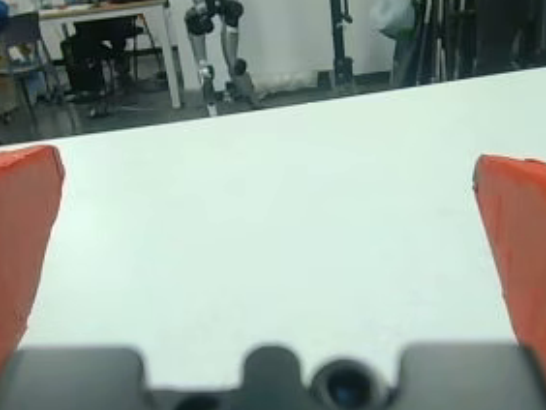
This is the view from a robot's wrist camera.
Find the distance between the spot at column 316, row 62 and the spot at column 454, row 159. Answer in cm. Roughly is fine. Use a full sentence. The segment joining the spot at column 316, row 62 and the spot at column 454, row 159 has a length of 311 cm.
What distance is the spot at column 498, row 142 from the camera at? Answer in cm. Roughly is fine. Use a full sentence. The camera is separated from the spot at column 498, row 142 by 47 cm.
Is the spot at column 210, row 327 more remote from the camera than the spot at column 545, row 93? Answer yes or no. no
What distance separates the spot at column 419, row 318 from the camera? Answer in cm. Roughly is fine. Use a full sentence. The camera sees the spot at column 419, row 318 at a depth of 27 cm.
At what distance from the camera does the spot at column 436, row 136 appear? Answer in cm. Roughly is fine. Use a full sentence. Seen from the camera, the spot at column 436, row 136 lies at a depth of 50 cm.
